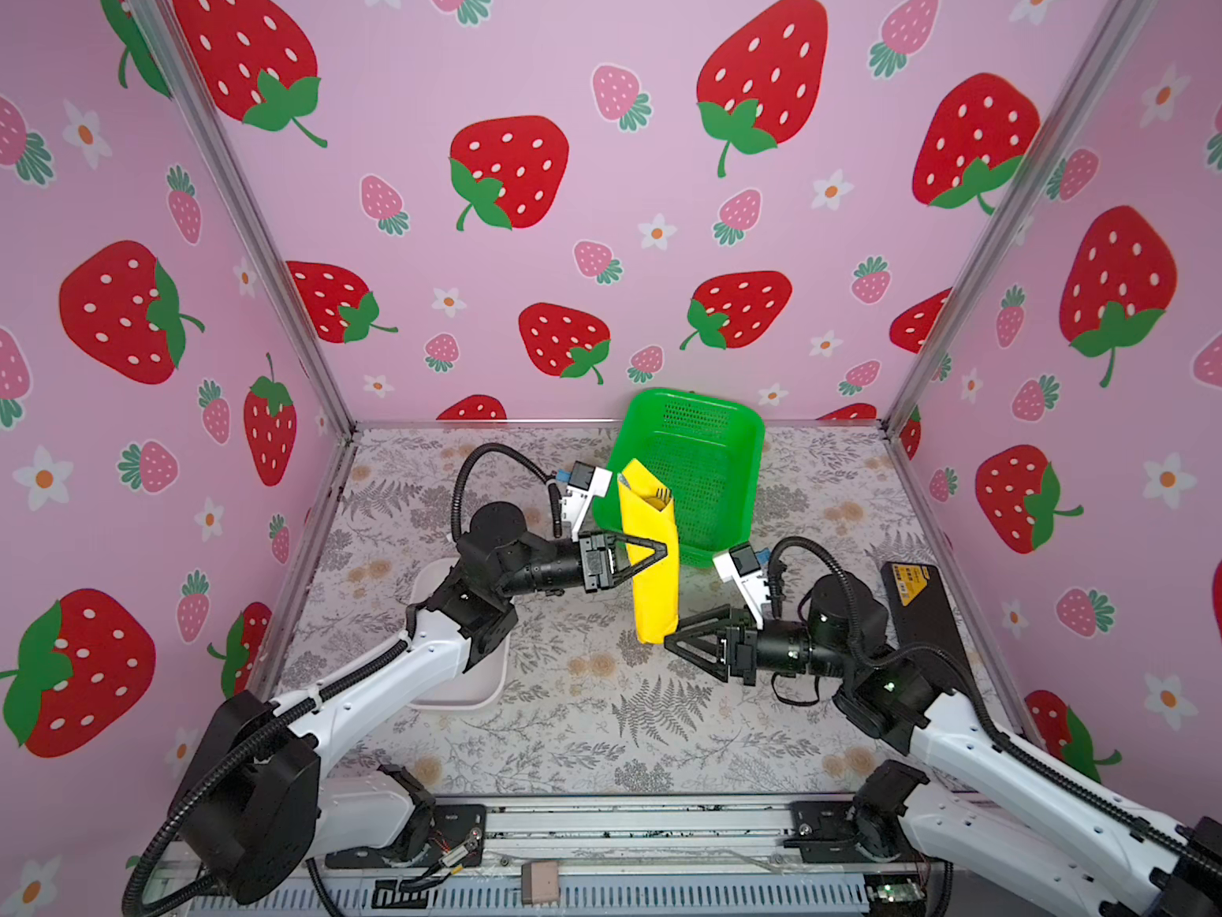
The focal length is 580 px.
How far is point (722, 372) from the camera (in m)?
1.182
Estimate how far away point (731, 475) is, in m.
1.163
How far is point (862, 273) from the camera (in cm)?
102.3
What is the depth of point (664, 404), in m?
1.189
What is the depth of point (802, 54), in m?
0.775
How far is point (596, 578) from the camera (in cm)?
61.6
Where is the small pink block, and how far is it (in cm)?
(538, 881), 70.1 cm
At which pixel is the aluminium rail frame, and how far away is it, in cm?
(597, 854), 74.0 cm
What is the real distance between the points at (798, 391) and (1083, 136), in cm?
56.8
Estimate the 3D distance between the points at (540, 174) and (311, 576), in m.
0.779
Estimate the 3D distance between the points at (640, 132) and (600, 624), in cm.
75.9
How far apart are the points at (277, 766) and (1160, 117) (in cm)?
114.6
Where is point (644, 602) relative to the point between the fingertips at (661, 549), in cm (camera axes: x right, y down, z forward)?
-2.1, 6.0, -0.8
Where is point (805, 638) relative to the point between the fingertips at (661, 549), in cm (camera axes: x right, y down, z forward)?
15.0, 9.0, -4.9
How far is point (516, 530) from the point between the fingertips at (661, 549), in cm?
18.6
